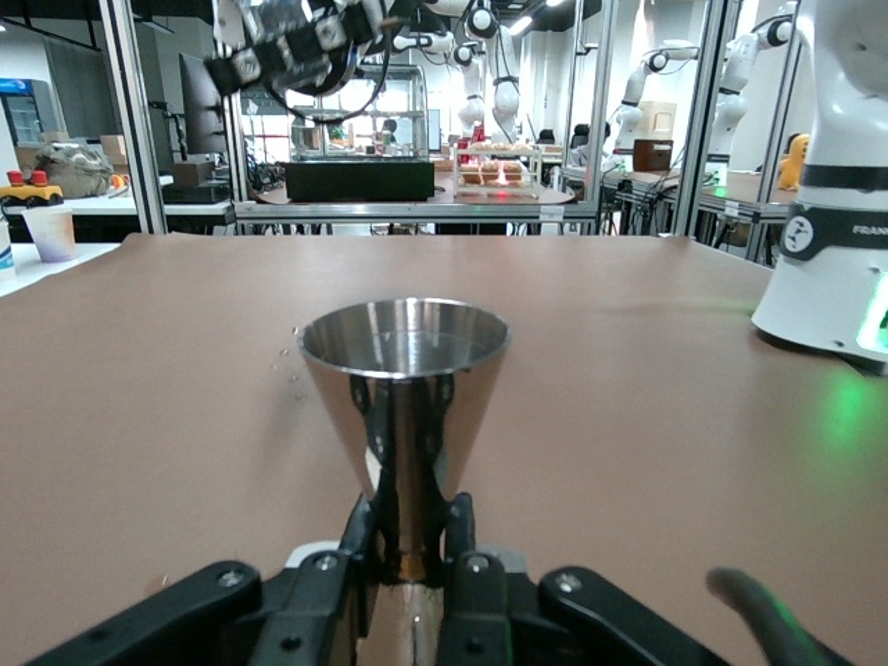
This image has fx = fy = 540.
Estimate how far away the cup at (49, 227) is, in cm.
93.0
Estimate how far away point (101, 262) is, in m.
0.911
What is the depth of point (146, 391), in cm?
46.3
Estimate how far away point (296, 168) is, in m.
1.693
